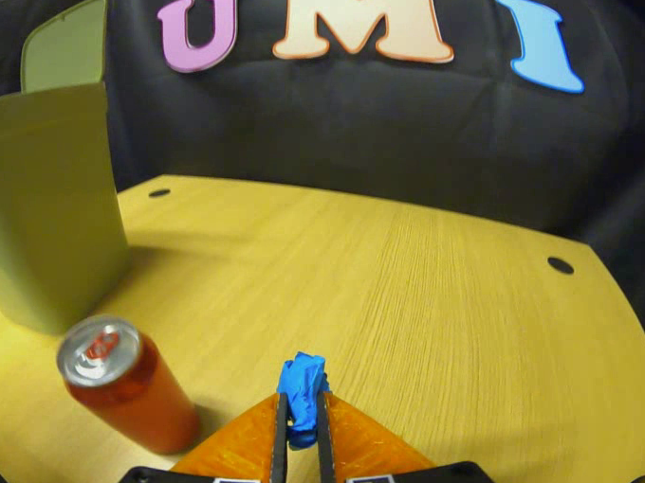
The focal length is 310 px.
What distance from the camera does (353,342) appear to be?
286mm

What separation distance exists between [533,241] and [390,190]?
34.0 cm

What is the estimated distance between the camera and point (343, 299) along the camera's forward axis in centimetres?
34.8

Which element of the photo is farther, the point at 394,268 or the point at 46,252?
the point at 394,268

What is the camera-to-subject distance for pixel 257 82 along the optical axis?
592mm

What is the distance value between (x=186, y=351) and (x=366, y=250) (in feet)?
0.988

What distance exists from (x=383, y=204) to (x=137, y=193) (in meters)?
0.623

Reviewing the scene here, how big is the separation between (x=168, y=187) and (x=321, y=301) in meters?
0.604

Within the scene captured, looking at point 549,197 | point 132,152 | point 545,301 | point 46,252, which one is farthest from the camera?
point 132,152

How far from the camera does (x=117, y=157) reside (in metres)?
0.813

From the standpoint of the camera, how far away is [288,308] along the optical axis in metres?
0.329

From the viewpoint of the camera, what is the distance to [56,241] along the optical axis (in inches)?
9.36

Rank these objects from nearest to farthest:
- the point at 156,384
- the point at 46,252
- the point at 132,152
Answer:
the point at 156,384
the point at 46,252
the point at 132,152

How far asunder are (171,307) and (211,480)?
302 millimetres

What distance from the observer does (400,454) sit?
0.075m

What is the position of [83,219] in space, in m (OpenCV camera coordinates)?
(-0.290, -0.039, 0.283)

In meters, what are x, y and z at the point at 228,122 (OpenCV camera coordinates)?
(-0.225, -0.338, 0.663)

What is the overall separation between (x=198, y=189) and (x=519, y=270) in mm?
712

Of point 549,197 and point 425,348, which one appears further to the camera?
point 549,197

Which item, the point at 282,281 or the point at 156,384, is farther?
the point at 282,281

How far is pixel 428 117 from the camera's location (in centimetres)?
53.6

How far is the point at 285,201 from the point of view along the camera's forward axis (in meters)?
0.623

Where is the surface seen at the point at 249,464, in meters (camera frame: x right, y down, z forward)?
(-0.022, 0.081, 0.069)
